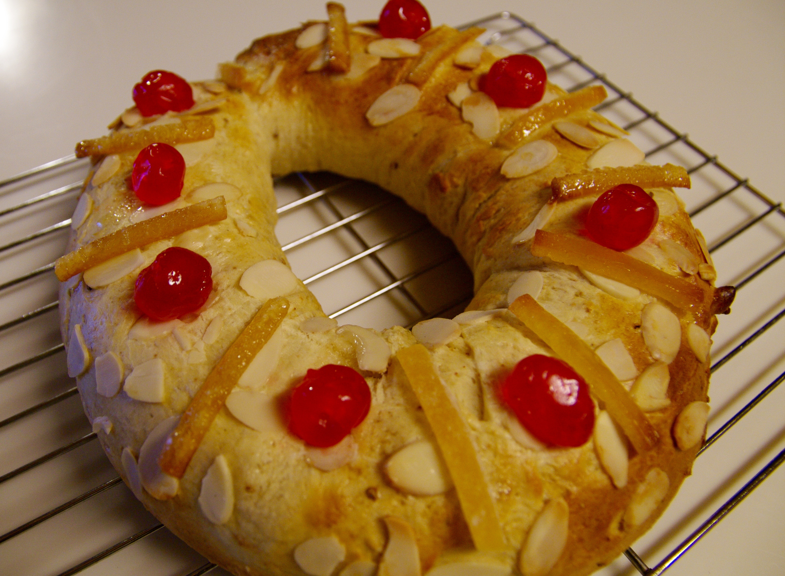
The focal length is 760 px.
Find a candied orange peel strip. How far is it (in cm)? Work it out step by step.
Location: (455, 449)
Edges: (411, 347), (498, 549)
Apparent size = √((498 − 411)² + (549 − 347)²) = 220 px
True size ≈ 4.7 cm
Depth = focal length × true size / apparent size = 760 × 4.7 / 220 = 16.2 cm
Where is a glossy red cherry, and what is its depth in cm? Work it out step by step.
Location: (550, 400)
Edges: (516, 366), (587, 439)
Apparent size = √((587 − 516)² + (439 − 366)²) = 102 px
True size ≈ 2.2 cm
Depth = focal length × true size / apparent size = 760 × 2.2 / 102 = 16.4 cm
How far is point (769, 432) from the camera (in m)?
0.22
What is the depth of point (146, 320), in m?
0.19
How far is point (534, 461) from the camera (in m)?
0.17
